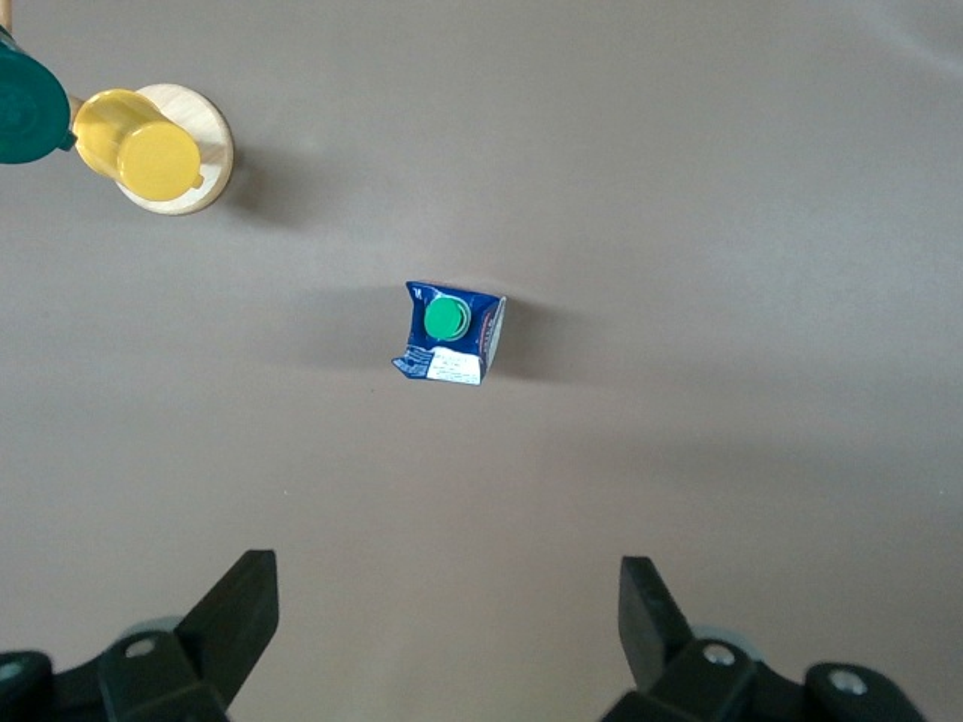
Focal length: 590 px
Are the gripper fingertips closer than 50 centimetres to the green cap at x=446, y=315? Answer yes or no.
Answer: Yes.
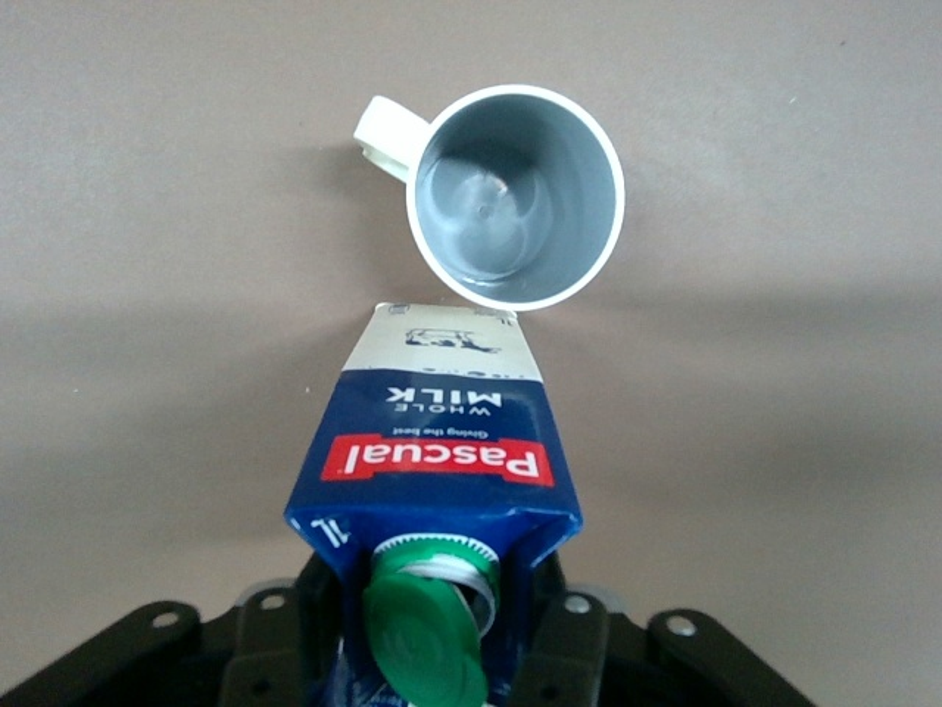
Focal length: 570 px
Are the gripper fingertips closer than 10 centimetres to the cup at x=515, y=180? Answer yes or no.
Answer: No.
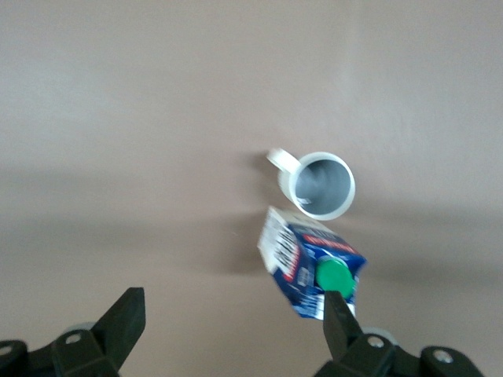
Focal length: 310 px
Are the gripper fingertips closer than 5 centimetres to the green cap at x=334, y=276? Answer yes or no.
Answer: No.
